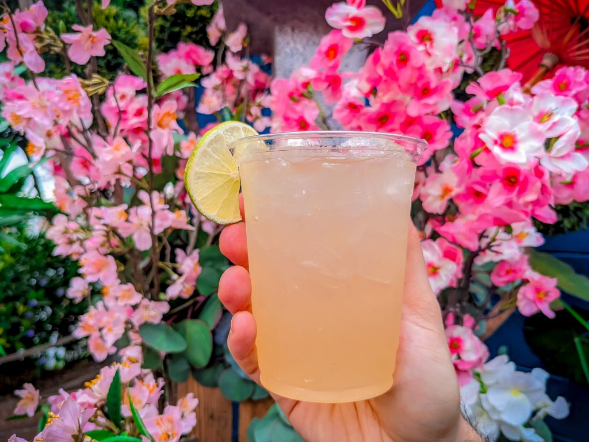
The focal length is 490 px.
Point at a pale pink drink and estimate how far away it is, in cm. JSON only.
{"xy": [327, 256], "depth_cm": 18.8}
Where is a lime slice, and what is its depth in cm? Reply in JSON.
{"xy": [216, 173], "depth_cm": 22.8}
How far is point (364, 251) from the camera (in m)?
0.190
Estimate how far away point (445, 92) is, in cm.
25.5
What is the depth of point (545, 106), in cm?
23.8
